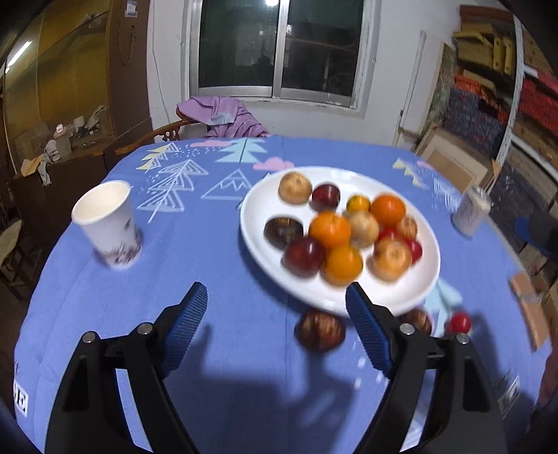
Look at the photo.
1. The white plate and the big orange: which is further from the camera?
The big orange.
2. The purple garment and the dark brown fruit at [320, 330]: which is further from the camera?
The purple garment.
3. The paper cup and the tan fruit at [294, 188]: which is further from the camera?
The tan fruit.
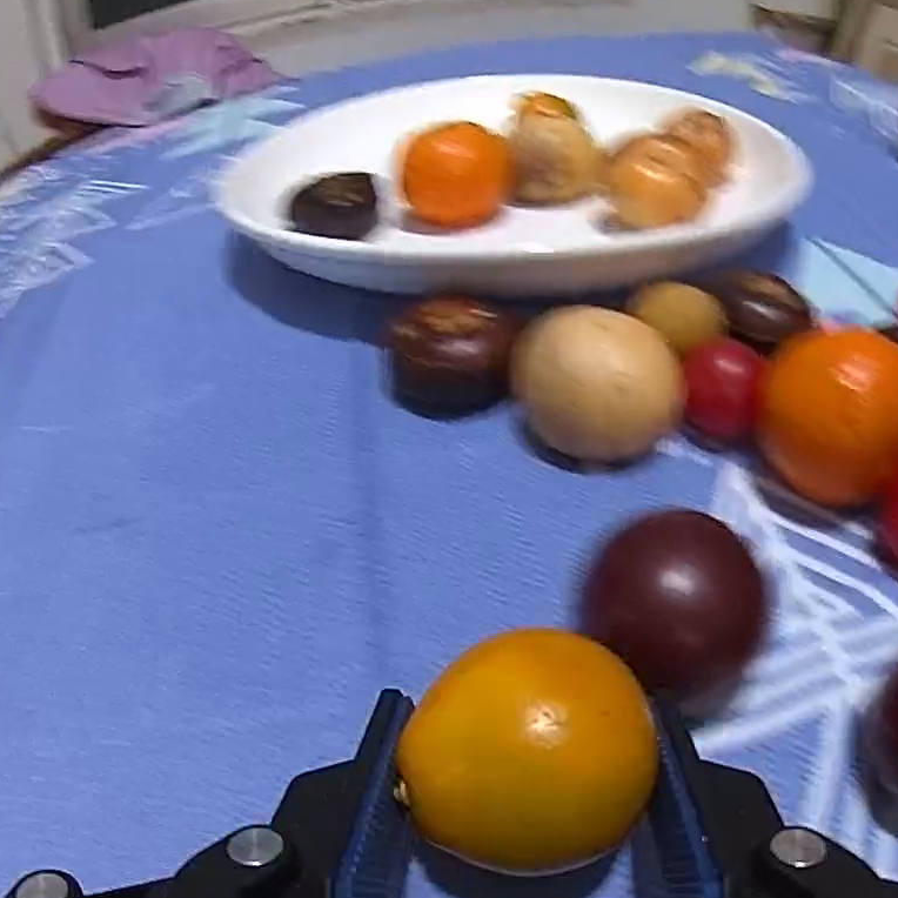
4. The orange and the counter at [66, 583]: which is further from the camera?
The orange.
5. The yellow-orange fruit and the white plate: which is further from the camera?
The white plate.
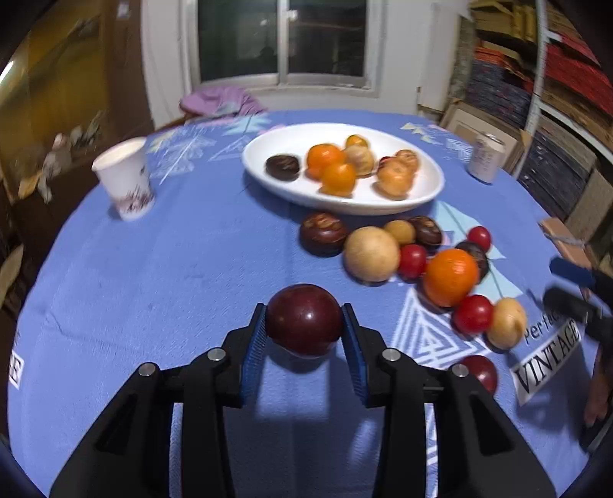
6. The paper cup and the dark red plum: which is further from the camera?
The paper cup.
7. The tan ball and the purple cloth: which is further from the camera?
The purple cloth.
